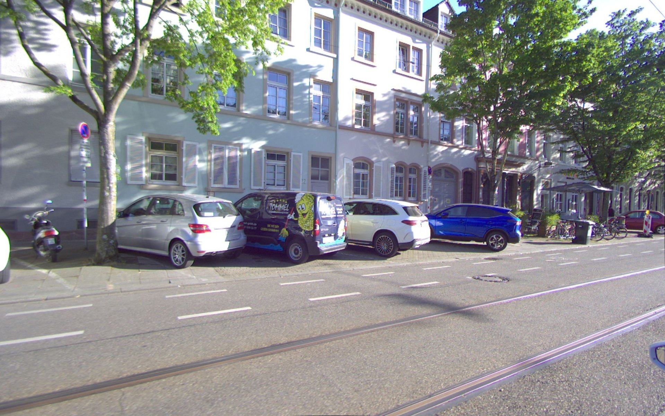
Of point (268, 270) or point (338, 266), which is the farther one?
point (338, 266)

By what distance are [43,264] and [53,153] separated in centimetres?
493

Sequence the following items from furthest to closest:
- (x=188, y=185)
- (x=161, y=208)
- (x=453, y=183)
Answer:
(x=453, y=183)
(x=188, y=185)
(x=161, y=208)

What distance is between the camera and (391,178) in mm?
17764

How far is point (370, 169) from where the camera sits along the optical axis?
56.4 feet

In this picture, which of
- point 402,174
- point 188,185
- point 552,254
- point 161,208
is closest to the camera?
point 161,208

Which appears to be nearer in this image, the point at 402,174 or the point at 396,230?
the point at 396,230

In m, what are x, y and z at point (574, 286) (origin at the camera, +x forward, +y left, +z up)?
(6.31, -4.42, -1.35)

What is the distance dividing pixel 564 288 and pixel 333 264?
16.1ft

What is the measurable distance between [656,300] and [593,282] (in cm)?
110

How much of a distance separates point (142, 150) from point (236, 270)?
6.94 meters

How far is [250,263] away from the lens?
27.4 feet

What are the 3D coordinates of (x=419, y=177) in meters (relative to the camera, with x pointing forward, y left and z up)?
(18.92, -4.66, 1.78)

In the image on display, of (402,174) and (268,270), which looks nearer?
(268,270)

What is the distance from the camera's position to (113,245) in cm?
777

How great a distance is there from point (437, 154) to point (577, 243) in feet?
26.3

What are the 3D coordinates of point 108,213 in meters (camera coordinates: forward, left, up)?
(7.62, 5.06, -0.06)

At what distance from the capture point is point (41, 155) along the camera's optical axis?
10.4m

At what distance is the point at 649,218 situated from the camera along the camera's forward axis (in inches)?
911

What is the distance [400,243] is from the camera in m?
10.0

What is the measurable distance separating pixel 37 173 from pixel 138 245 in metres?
5.05

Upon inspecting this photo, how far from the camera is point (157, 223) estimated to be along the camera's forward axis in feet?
26.0

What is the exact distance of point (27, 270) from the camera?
682 centimetres
